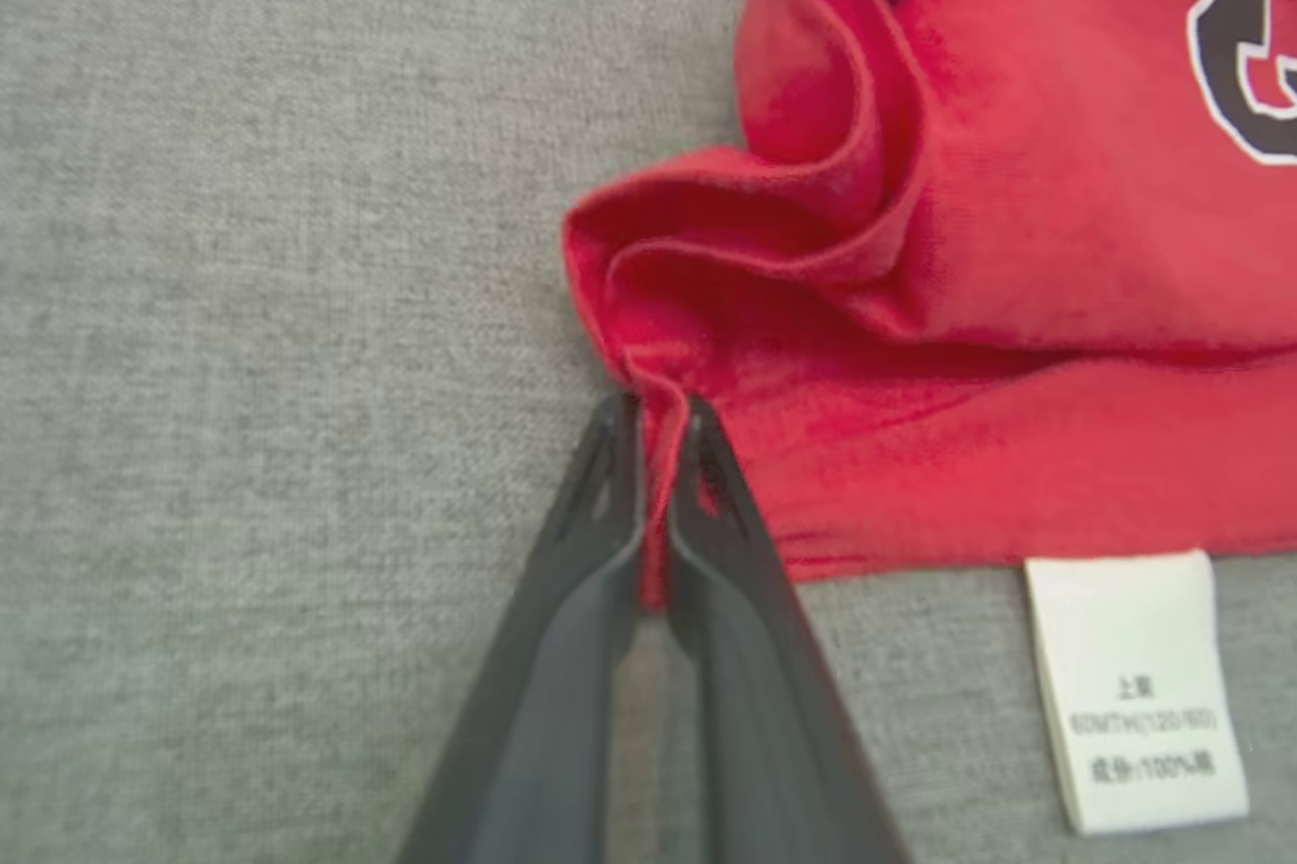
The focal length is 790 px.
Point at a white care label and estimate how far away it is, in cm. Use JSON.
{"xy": [1121, 609], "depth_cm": 9.9}
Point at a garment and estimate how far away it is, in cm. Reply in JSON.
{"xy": [1157, 267], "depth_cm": 11.1}
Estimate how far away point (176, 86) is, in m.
0.10
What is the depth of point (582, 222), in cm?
9.6
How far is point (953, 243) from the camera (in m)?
0.10
